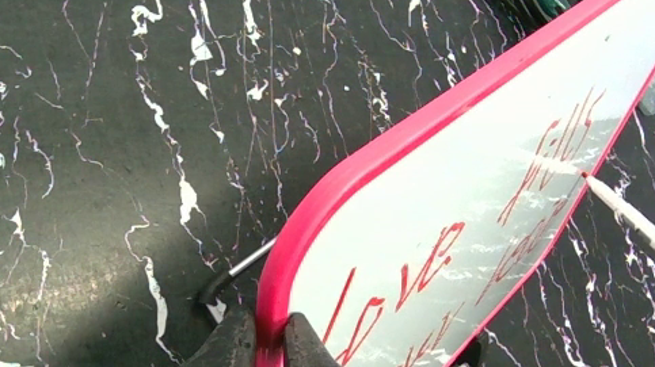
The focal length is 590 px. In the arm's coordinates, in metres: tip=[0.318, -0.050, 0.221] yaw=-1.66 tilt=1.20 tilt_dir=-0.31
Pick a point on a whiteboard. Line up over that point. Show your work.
Whiteboard: at (421, 232)
Spot straight below the gripper: (85, 364)
Error right in the image: about 0.057 m
Error up in the image: about 0.032 m
Image right, in the arm's axes = (cos(yaw), sin(yaw)) = (cos(-1.66), sin(-1.66)) = (-0.089, -0.996)
Image up, in the arm's axes = (-sin(yaw), cos(yaw)) = (0.996, -0.089)
Move = error right * image right + error up * image up = 0.057 * (-0.089, -0.996) + 0.032 * (0.996, -0.089) = (0.027, -0.060) m
New position = tip + move = (0.318, -0.050) + (0.027, -0.060) = (0.345, -0.110) m
Length of the move = sqrt(0.027^2 + (-0.060)^2) = 0.066 m
Lined up before the move (within 0.02 m)? 0.066 >= 0.02, so no
